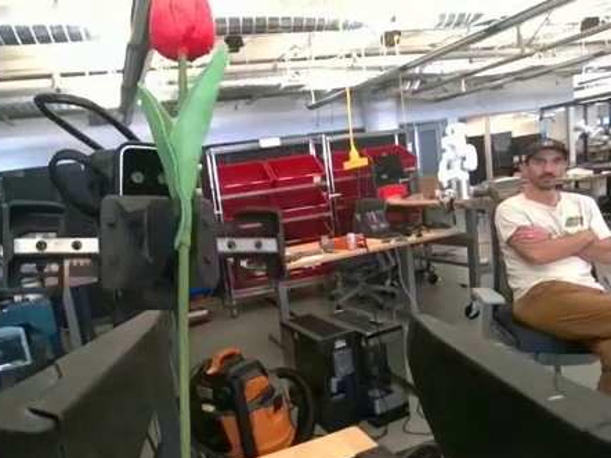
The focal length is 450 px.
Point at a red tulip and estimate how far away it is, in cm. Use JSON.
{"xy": [183, 28], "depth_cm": 22.8}
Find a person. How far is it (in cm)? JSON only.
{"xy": [564, 277], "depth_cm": 188.6}
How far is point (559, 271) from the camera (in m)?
1.895
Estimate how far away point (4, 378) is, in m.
2.466
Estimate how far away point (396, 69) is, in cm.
496.7
